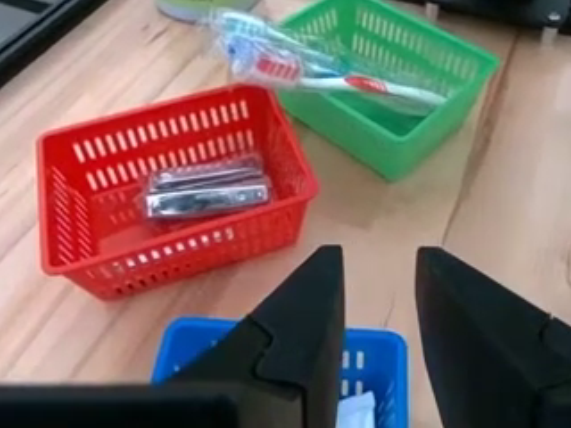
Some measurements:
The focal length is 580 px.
### can you tell me if the red basket at (x=120, y=252) is down or up from the blue basket at (x=373, y=361) in the picture?
up

### I'm trying to figure out the layout here. Is the red basket at (x=120, y=252) on the left or the right of the blue basket at (x=373, y=361) in the photo?
left

### Determine whether a 30 cm forward translation of the gripper leaves the fingertips short of the point level with the blue basket at (x=373, y=361). Write 1 for yes and 0 for no.
0

